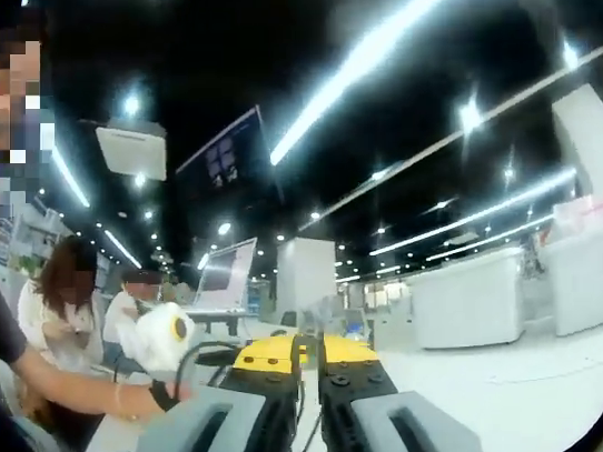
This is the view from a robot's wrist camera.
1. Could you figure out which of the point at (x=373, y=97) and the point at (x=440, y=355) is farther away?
The point at (x=373, y=97).
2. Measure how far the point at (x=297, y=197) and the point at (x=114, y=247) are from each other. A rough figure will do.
16 feet.
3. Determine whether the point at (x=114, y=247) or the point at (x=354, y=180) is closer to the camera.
The point at (x=354, y=180).
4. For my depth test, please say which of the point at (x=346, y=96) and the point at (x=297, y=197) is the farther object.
The point at (x=297, y=197).
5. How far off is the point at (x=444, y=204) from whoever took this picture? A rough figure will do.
13 feet.
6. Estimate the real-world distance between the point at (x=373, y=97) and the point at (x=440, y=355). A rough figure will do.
8 feet.
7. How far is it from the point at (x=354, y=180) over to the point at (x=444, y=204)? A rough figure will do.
7 feet.
